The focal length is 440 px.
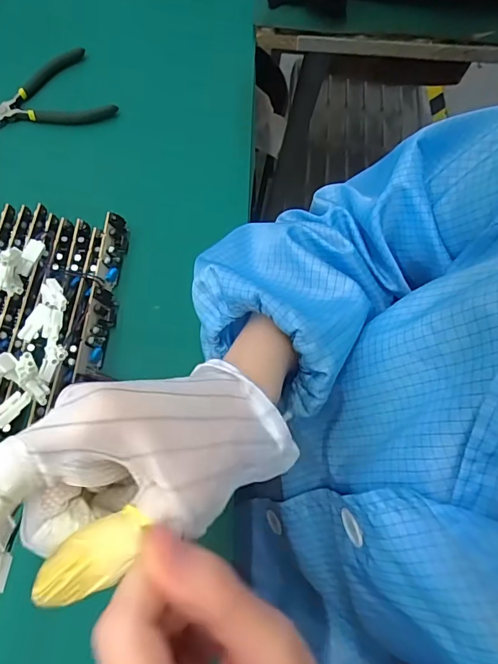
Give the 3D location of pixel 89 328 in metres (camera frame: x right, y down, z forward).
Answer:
(-0.116, -0.004, 0.307)

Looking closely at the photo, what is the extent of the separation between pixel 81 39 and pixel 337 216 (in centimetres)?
43.0

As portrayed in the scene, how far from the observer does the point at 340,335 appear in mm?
248

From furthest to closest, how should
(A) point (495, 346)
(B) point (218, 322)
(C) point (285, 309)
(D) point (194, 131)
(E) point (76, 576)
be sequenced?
(D) point (194, 131)
(B) point (218, 322)
(C) point (285, 309)
(A) point (495, 346)
(E) point (76, 576)

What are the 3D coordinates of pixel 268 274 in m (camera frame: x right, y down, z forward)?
(0.011, -0.042, 0.310)

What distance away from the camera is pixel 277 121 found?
30.03 inches

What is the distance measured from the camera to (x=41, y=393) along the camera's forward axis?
24.7 centimetres

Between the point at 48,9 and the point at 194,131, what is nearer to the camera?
the point at 48,9

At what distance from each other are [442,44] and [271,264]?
1.105 ft

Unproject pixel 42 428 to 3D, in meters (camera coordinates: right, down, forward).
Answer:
(-0.071, 0.032, 0.148)

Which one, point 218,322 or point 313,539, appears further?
point 313,539

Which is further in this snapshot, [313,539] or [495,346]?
[313,539]

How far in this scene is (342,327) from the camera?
9.85 inches

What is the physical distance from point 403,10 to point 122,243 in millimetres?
397

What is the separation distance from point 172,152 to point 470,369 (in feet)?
2.132

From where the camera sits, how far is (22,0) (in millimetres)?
455

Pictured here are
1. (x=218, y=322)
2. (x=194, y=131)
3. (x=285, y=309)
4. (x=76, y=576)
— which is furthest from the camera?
(x=194, y=131)

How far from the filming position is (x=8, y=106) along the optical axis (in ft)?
1.195

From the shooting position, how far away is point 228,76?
1.990ft

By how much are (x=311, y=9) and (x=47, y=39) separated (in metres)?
0.336

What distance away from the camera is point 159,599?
0.459ft

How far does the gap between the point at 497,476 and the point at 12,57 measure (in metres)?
0.684

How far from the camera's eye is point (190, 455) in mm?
167
